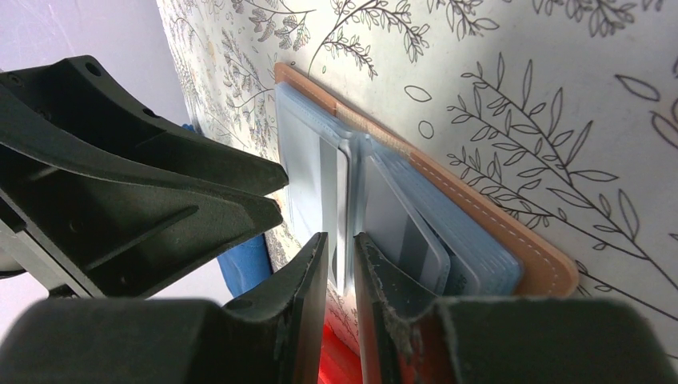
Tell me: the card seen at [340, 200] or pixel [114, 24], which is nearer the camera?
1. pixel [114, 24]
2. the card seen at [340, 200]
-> 2.
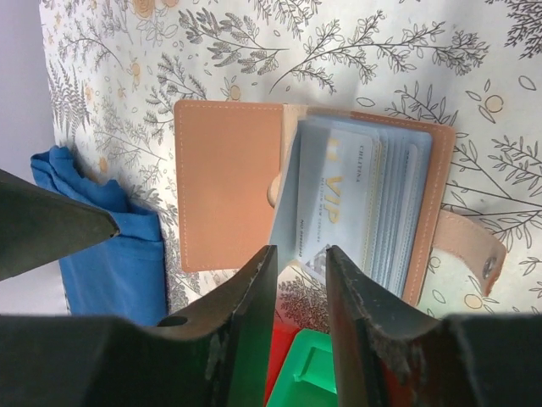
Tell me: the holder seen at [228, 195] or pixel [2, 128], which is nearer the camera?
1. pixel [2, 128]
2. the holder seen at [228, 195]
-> 2.
